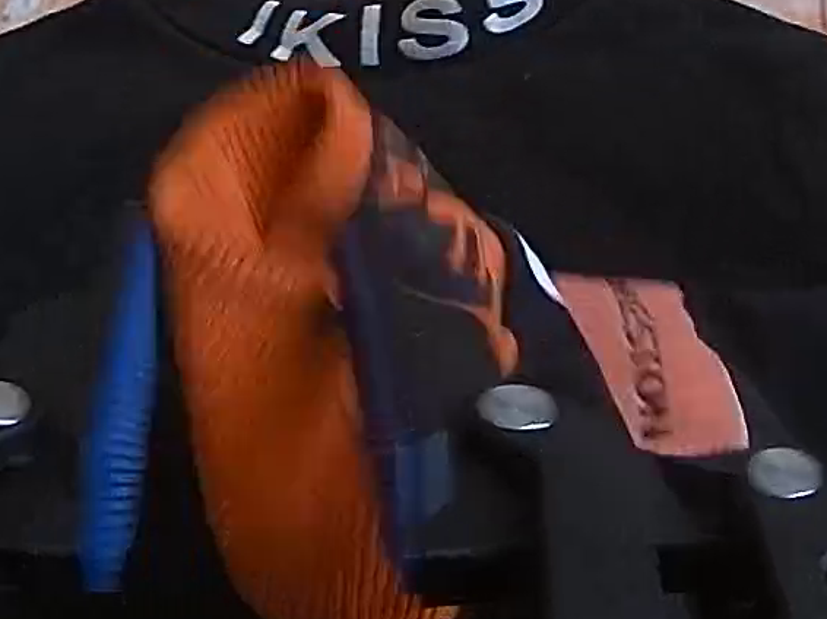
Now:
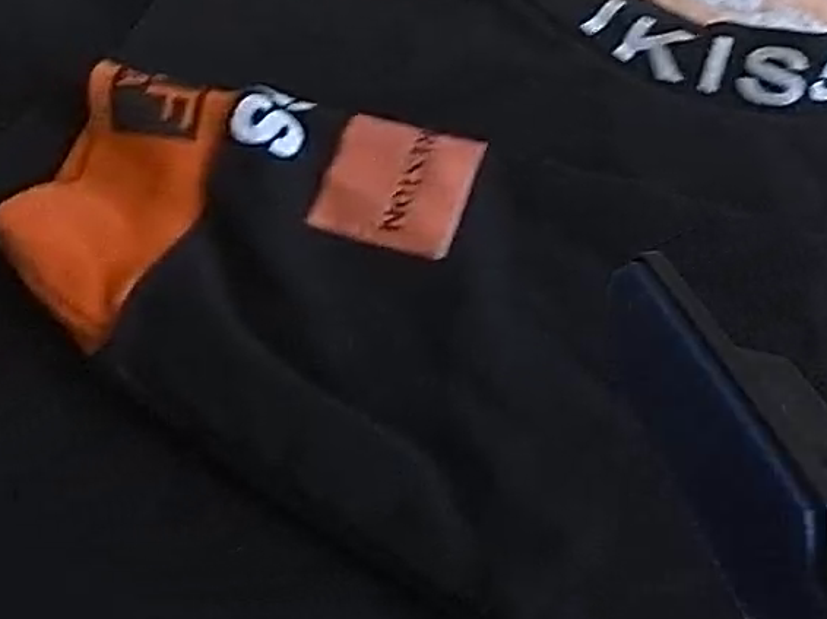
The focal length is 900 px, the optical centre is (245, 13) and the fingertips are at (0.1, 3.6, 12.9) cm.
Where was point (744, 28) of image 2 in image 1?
out of view
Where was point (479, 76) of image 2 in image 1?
[152, 121]
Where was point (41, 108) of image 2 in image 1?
out of view
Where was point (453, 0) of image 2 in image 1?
[125, 54]
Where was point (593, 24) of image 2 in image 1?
[250, 34]
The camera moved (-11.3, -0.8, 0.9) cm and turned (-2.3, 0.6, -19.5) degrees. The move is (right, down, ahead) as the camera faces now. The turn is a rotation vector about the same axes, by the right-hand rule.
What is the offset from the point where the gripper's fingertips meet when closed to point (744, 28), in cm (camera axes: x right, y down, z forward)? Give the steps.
Same point in image 1: out of view, so can't triangulate
Depth by eye ≈ 24.9 cm
Right of the camera ≈ 15.5 cm
Down from the camera ≈ 0.5 cm
From the fingertips = (right, down, depth) − fingertips = (15.5, 0.5, 24.9) − (0.1, 3.6, 12.9) = (15.4, -3.1, 12.0) cm
If I closed now, would that point be between the fingertips? no
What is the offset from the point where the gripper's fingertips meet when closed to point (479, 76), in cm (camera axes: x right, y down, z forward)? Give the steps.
Same point in image 1: (152, 121)
Lens distortion: small
Without the rotation = (152, 121) rotated by (2.3, -0.6, 19.5) degrees = (118, 47)
Parallax in x = 118 − 479 = -361 px
Pixels from centre = 118 − 245 = -127 px
Depth = (focal length × move right − pixels from centre × move ahead) / parallax = (900 × (-11.3) − (-127) × 0.9) / (-361) = (-10170 − (-114.3)) / (-361) = -10055.7 / (-361) = 27.9 cm
Right of the camera ≈ 7.5 cm
Down from the camera ≈ 2.0 cm
From the fingertips = (right, down, depth) − fingertips = (7.5, 2.0, 27.9) − (0.1, 3.6, 12.9) = (7.4, -1.6, 15.0) cm
If I closed now, would that point be between the fingertips? no
